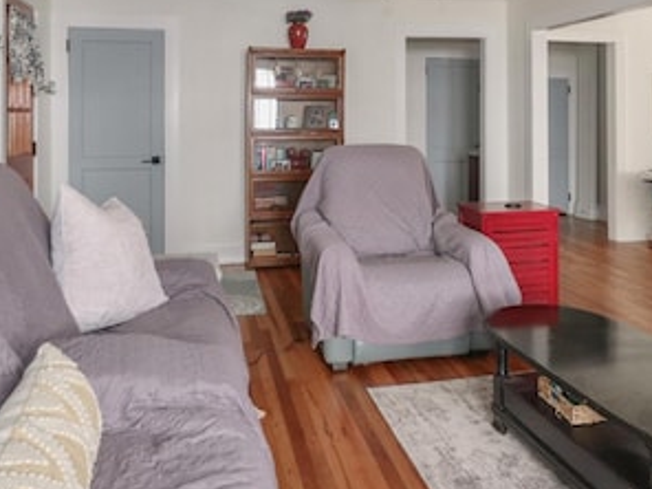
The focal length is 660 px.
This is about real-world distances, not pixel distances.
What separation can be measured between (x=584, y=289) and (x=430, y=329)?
1987 mm

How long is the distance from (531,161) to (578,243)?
1.32m

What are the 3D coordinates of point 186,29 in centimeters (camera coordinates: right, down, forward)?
(-116, -180, 536)

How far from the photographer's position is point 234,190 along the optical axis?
18.7 ft

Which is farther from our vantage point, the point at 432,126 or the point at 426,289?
the point at 432,126

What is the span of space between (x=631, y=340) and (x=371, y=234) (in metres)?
1.66

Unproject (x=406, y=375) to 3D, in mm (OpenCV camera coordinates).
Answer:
(395, 618, 3315)

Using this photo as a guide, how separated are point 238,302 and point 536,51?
330 centimetres

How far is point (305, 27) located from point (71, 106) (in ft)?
6.59

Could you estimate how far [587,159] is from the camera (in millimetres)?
7929

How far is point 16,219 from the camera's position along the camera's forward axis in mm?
2094

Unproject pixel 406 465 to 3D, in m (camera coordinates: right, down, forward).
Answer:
(0.29, 0.78, 2.49)

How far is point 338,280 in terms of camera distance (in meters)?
3.25

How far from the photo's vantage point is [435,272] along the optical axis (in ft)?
11.0

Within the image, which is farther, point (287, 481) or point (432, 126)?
point (432, 126)

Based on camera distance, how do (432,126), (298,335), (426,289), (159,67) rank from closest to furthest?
(426,289)
(298,335)
(159,67)
(432,126)

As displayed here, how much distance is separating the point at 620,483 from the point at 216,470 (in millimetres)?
1225

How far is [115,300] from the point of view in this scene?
2294 mm

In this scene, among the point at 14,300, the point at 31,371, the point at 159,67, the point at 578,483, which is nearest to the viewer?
the point at 31,371

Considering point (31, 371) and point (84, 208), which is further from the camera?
point (84, 208)

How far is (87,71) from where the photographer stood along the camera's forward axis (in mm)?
5272

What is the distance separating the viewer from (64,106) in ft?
17.3

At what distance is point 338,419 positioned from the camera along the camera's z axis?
9.38 ft
